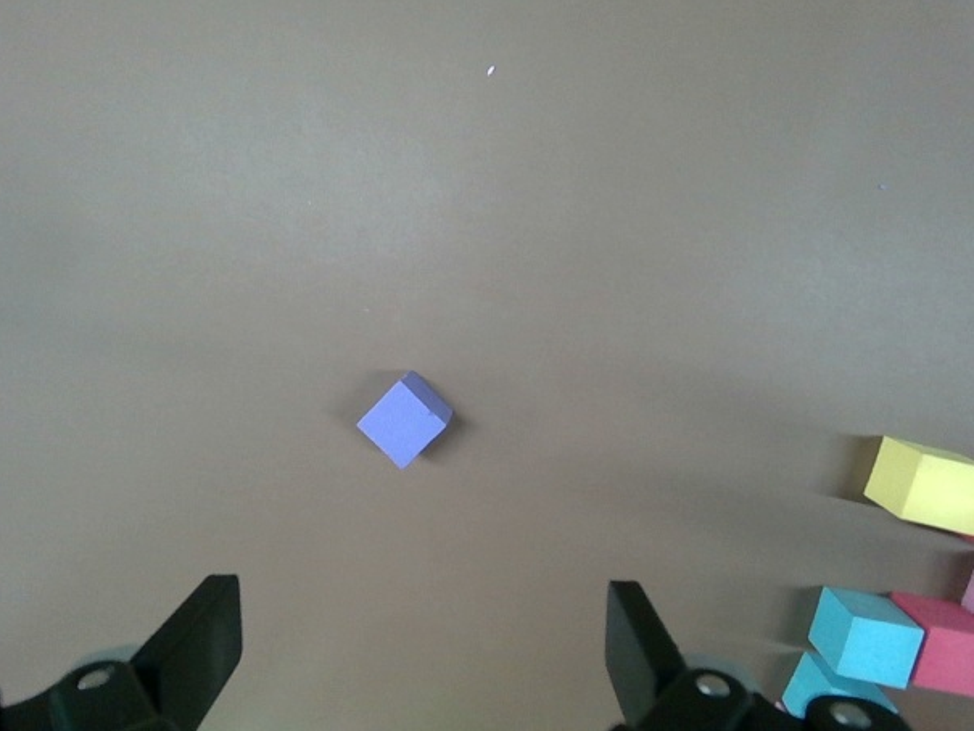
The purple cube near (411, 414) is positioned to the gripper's left.
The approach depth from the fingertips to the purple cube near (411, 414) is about 40cm.
